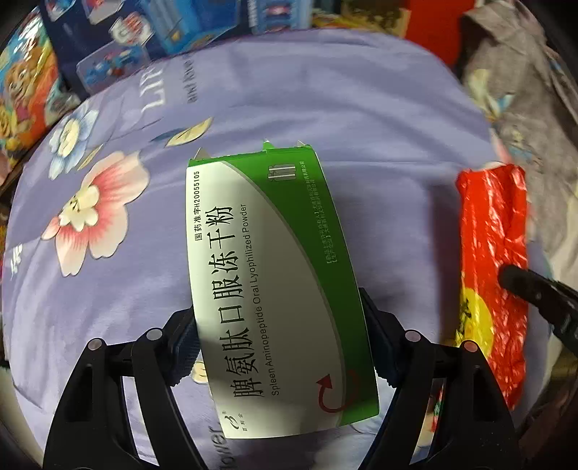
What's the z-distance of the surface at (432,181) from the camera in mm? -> 180 mm
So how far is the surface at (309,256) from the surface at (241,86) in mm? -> 237 mm
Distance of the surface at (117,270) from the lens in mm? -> 149 mm
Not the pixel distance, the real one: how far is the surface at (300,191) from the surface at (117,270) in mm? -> 164 mm
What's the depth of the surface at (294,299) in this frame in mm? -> 90 mm
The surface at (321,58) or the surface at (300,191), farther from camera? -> The surface at (321,58)
